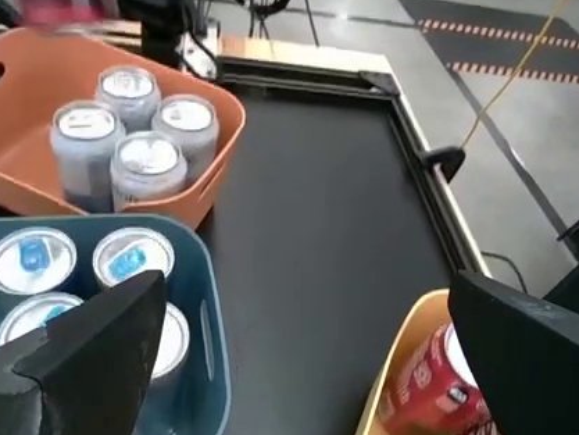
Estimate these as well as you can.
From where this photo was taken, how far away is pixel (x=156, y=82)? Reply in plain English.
Depth: 0.439 meters.
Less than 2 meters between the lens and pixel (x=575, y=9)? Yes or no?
no
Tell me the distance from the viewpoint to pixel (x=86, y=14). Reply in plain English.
Estimated at 0.307 meters.
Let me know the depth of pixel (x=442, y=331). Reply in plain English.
Roughly 0.328 meters from the viewpoint.
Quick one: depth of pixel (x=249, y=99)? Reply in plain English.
Looks like 0.674 meters.
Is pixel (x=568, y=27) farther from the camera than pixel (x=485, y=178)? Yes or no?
yes
